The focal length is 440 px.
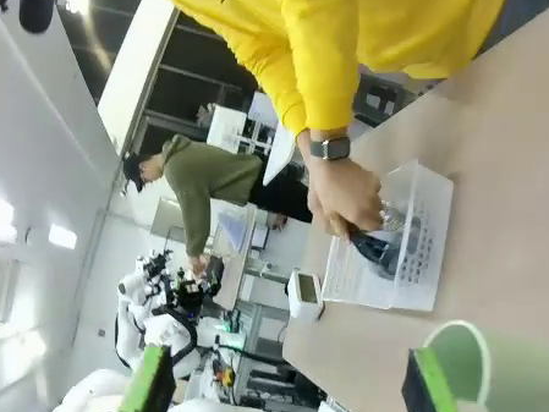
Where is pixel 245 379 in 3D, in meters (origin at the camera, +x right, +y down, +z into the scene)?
(-0.154, 0.931, 2.247)

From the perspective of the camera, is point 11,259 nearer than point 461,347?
No

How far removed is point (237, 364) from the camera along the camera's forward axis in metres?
2.245

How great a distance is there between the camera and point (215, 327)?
260.1cm

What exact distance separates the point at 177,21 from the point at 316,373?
6074 mm

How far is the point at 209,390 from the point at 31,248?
2.046 meters

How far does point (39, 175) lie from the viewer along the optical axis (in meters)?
3.337

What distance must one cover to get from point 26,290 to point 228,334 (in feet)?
7.152

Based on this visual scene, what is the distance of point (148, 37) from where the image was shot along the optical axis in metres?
5.664

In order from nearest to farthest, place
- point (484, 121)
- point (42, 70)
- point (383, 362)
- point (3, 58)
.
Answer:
1. point (484, 121)
2. point (383, 362)
3. point (3, 58)
4. point (42, 70)

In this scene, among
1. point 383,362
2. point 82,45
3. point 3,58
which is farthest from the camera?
point 82,45

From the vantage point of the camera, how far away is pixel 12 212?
9.652 ft

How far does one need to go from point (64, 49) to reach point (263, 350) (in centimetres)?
271.8

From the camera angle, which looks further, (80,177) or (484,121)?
(80,177)

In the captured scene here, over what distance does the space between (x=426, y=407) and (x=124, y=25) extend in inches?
243.38

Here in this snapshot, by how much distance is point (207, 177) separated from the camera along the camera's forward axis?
2310 mm

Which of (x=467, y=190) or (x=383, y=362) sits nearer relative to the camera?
(x=467, y=190)

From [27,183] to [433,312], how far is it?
335.4 cm

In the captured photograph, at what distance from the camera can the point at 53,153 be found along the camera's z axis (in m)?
3.503

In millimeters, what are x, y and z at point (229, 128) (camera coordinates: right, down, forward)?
(-502, -862, 4870)

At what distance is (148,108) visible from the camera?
19.300 ft

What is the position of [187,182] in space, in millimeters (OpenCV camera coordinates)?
(-447, -121, 2252)

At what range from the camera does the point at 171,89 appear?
5.952m
